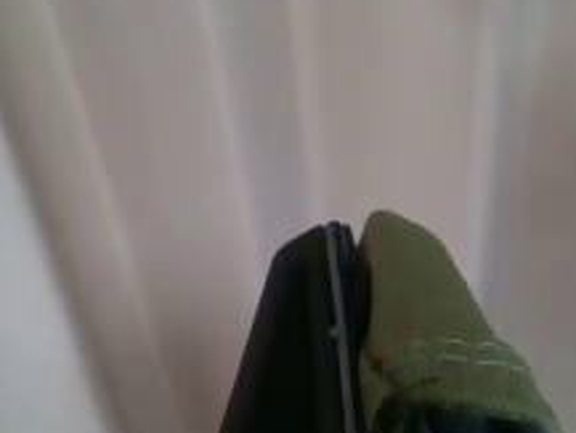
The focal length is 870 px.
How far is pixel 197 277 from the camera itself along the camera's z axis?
2.236ft

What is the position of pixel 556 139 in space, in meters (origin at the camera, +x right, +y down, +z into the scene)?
(0.226, -0.065, 0.742)

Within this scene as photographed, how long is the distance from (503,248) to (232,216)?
0.284m

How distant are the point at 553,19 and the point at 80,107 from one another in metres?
0.355

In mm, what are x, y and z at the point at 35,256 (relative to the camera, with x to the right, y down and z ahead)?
(-150, 24, 519)

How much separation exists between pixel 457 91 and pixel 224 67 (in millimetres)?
201

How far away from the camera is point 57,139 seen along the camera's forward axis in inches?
23.37

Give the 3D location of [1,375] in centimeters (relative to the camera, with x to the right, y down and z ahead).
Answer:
(-19.9, 11.0, 59.6)

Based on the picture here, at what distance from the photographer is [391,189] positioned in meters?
0.712

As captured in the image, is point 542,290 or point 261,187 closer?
point 261,187

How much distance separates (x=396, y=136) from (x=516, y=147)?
0.116 metres

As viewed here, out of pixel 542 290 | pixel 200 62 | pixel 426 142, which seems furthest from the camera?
pixel 542 290

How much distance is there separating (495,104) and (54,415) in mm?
396

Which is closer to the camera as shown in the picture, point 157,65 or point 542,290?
point 157,65

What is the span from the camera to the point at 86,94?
586 millimetres

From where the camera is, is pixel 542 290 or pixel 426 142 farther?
pixel 542 290

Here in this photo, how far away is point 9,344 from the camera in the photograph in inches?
22.23

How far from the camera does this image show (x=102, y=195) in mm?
635

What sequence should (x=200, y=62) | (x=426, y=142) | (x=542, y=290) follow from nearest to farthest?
1. (x=200, y=62)
2. (x=426, y=142)
3. (x=542, y=290)

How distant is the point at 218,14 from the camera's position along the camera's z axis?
20.49 inches

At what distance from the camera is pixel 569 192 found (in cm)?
79.0

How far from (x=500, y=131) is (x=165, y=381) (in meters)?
0.352

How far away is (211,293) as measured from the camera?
69.0 cm
